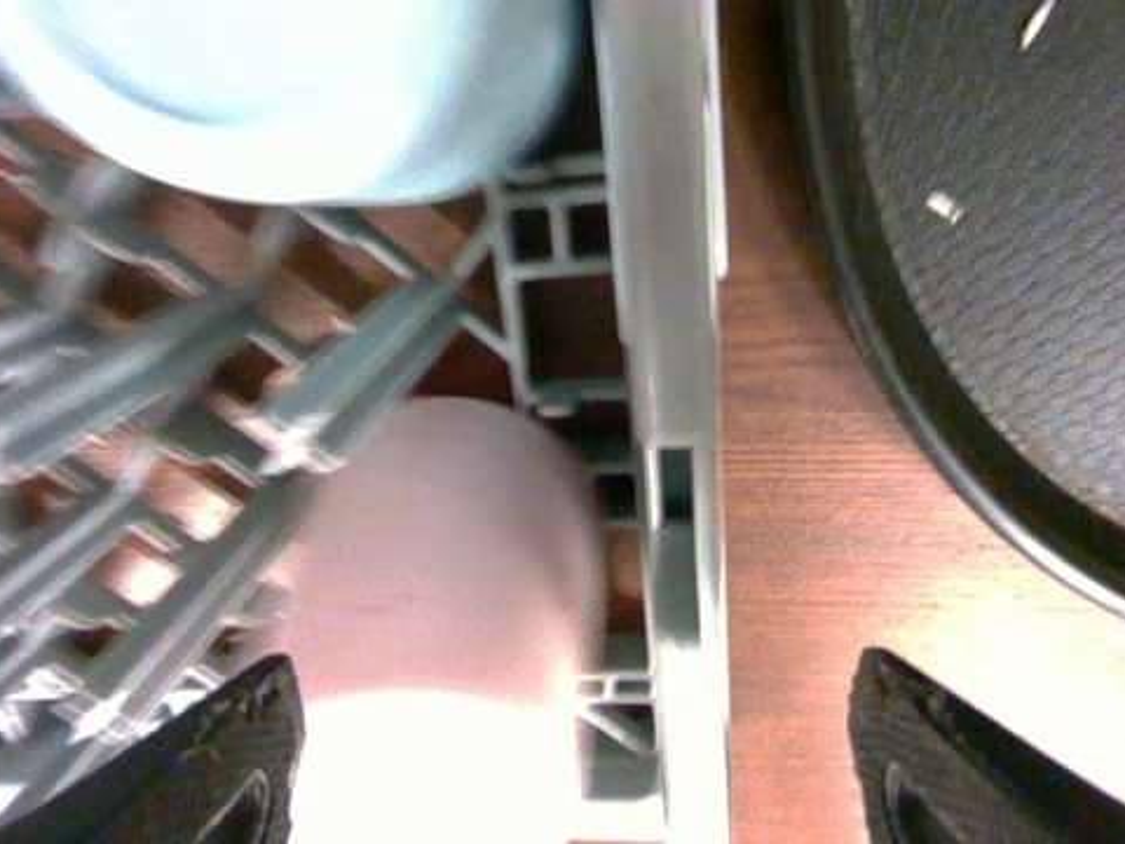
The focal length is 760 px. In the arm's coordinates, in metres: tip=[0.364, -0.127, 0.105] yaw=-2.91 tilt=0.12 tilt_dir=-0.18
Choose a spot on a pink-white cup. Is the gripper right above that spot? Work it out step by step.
Pink-white cup: at (444, 563)
Spot straight below the gripper: (627, 397)
Gap right in the picture ≈ -0.029 m
Gap up in the picture ≈ -0.008 m
Picture right, in the arm's axes = (cos(yaw), sin(yaw)) = (cos(-2.91), sin(-2.91)) = (-0.973, -0.230)
Picture up, in the arm's axes = (-sin(yaw), cos(yaw)) = (0.230, -0.973)
Move = gap right · picture right + gap up · picture up = -0.029 · (-0.973, -0.230) + (-0.008) · (0.230, -0.973) = (0.026, 0.014) m
Target = tip + move = (0.364, -0.127) + (0.026, 0.014) = (0.390, -0.113) m
Length of the move = √(0.026² + 0.014²) = 0.030 m
Lined up (within 0.02 m)? 0.030 ≥ 0.02, so no
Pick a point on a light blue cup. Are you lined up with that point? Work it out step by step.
Light blue cup: at (280, 97)
Spot straight below the gripper: (627, 397)
Gap right in the picture ≈ -0.033 m
Gap up in the picture ≈ 0.068 m
Picture right, in the arm's axes = (cos(yaw), sin(yaw)) = (cos(-2.91), sin(-2.91)) = (-0.973, -0.230)
Picture up, in the arm's axes = (-sin(yaw), cos(yaw)) = (0.230, -0.973)
Move = gap right · picture right + gap up · picture up = -0.033 · (-0.973, -0.230) + 0.068 · (0.230, -0.973) = (0.048, -0.059) m
Target = tip + move = (0.364, -0.127) + (0.048, -0.059) = (0.412, -0.186) m
Length of the move = √(0.048² + (-0.059)²) = 0.076 m
Lined up (within 0.02 m)? 0.076 ≥ 0.02, so no
